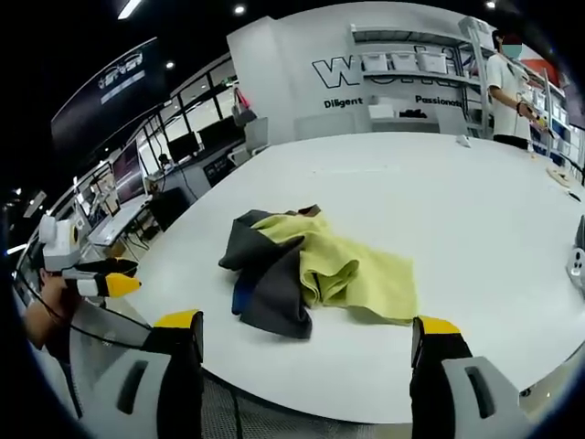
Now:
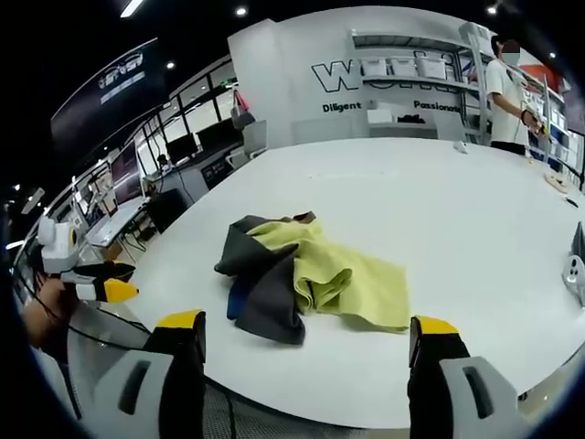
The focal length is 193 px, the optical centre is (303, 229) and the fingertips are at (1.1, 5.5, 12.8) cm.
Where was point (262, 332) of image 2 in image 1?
[268, 326]
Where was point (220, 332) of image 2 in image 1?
[225, 328]
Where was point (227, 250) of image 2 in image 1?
[231, 244]
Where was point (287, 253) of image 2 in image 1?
[293, 246]
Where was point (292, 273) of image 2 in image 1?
[297, 265]
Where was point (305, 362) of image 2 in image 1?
[312, 356]
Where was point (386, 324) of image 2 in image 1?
[393, 316]
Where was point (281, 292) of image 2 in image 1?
[288, 285]
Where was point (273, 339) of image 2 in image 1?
[280, 334]
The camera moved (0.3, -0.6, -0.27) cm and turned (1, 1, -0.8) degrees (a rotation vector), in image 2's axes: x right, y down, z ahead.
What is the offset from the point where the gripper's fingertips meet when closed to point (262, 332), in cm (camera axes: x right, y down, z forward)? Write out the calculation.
Same point in image 1: (268, 326)
Lens distortion: too large to triangulate
Depth by eye: about 20.4 cm
Right of the camera: about -4.9 cm
Down from the camera: about 12.3 cm
From the fingertips = (right, down, depth) - fingertips = (-4.9, 12.3, 20.4) - (1.1, 5.5, 12.8) = (-6.0, 6.8, 7.6) cm
Is that point where the fingertips would close? no
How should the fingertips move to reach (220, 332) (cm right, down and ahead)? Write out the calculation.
Same point in image 1: (225, 328)
Lens distortion: too large to triangulate
Depth by eye: about 23.7 cm
Right of the camera: about -12.3 cm
Down from the camera: about 15.1 cm
From the fingertips = (right, down, depth) - fingertips = (-12.3, 15.1, 23.7) - (1.1, 5.5, 12.8) = (-13.4, 9.6, 10.9) cm
Is that point where the fingertips would close? no
